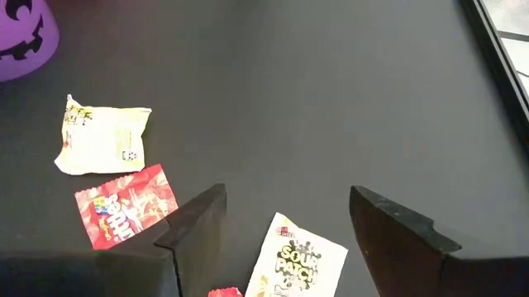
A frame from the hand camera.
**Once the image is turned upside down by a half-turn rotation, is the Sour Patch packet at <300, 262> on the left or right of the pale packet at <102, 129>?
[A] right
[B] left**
[B]

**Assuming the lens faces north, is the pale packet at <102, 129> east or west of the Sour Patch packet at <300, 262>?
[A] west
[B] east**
[A]

